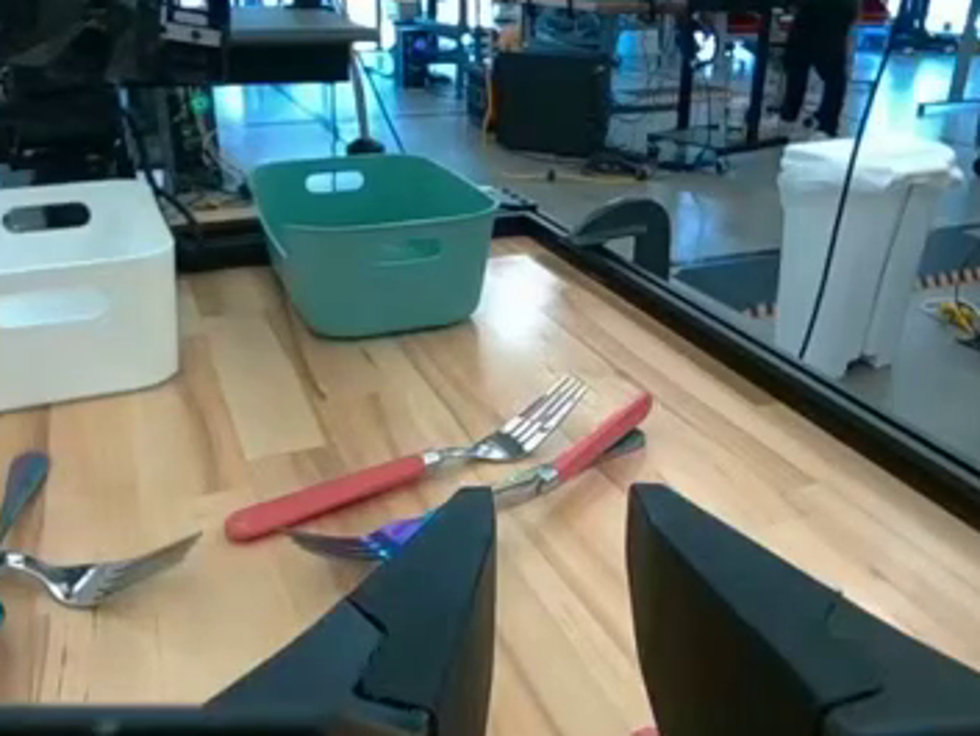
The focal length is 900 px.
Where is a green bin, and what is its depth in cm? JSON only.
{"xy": [376, 195], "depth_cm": 73.8}
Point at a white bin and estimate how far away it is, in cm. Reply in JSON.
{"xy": [43, 304], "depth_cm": 47.4}
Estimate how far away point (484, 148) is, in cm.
486.8
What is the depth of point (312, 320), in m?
0.585
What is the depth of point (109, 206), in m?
0.638
